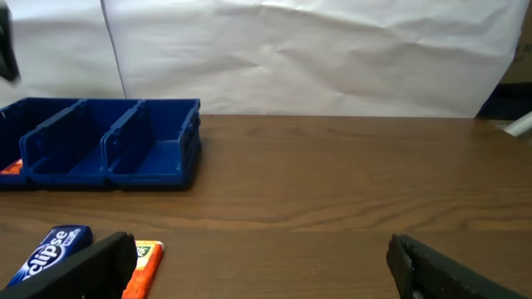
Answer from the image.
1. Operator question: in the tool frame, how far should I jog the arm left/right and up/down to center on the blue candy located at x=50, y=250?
20.9cm left; 13.3cm down
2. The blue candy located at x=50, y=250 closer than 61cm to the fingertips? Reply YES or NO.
YES
